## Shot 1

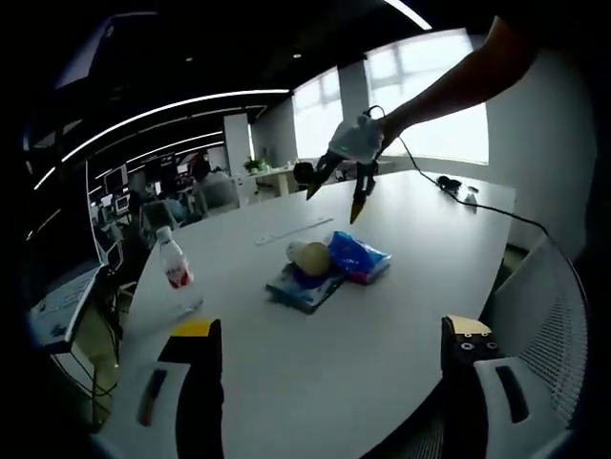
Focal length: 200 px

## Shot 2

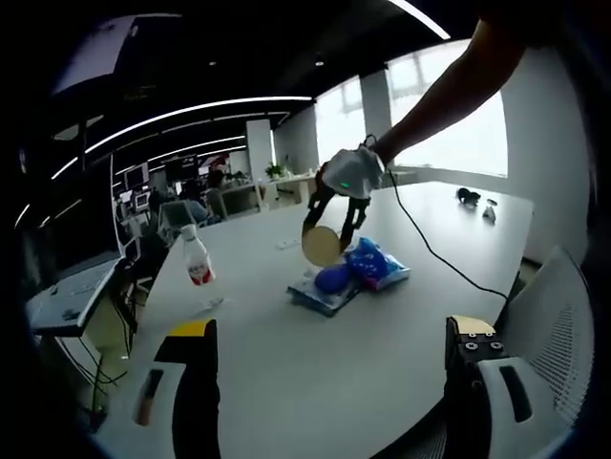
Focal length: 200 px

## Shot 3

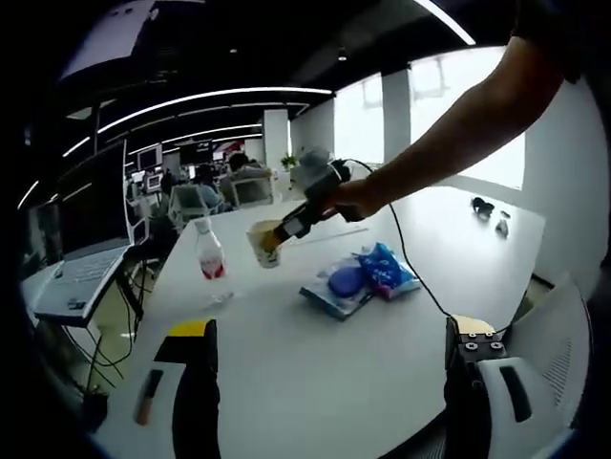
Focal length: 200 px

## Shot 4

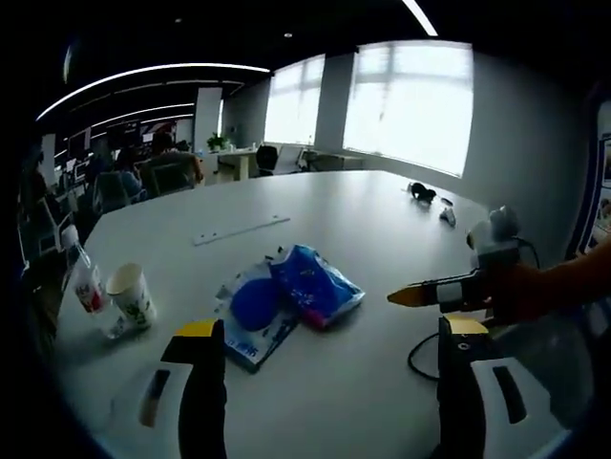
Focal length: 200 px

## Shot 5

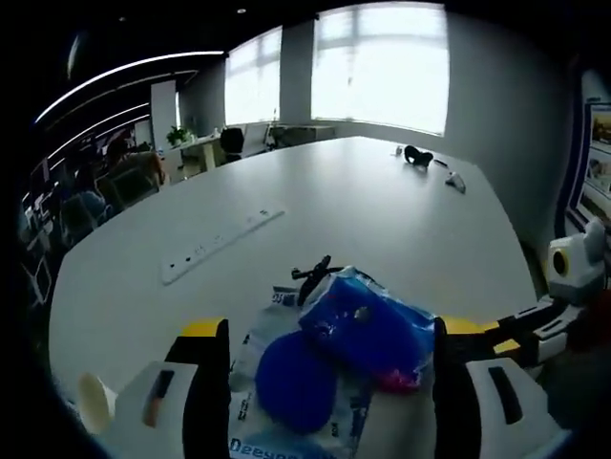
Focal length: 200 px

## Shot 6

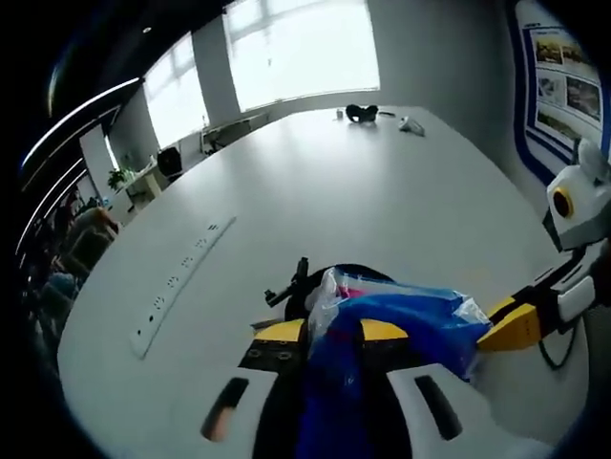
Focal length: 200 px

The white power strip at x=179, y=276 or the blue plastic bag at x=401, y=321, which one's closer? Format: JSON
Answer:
{"answer": "blue plastic bag"}
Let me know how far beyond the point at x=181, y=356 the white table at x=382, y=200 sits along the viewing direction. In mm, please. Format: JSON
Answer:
{"answer_mm": 158}
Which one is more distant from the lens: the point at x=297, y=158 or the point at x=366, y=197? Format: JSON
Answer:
{"answer": "point at x=297, y=158"}
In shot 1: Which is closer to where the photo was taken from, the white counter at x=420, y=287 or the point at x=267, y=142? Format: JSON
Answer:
{"answer": "white counter at x=420, y=287"}
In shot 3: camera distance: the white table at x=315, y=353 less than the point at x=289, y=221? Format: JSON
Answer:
{"answer": true}
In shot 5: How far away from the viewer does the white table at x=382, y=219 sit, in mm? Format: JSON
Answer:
{"answer_mm": 424}
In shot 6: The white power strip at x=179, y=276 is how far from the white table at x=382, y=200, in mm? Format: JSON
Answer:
{"answer_mm": 347}
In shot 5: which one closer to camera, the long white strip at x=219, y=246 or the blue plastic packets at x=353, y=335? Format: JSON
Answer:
{"answer": "blue plastic packets"}
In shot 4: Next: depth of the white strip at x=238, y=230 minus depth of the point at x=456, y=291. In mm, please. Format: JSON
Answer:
{"answer_mm": 319}
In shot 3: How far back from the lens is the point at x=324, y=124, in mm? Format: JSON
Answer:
{"answer_mm": 4733}
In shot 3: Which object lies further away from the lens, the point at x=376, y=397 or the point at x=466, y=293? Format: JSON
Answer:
{"answer": "point at x=466, y=293"}
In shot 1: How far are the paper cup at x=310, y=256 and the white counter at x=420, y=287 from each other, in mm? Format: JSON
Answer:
{"answer_mm": 222}
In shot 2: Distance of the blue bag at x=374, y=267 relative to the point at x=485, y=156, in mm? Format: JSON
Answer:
{"answer_mm": 2376}
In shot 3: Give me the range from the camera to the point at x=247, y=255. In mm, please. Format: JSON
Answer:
{"answer_mm": 572}
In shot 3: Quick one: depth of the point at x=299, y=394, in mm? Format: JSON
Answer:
{"answer_mm": 202}
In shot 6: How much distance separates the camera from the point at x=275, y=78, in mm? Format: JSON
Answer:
{"answer_mm": 1819}
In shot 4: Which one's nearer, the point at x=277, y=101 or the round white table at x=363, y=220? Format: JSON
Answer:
{"answer": "round white table at x=363, y=220"}
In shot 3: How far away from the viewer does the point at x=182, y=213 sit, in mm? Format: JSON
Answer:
{"answer_mm": 2024}
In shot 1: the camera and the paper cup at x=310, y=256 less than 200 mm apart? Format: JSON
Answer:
{"answer": false}
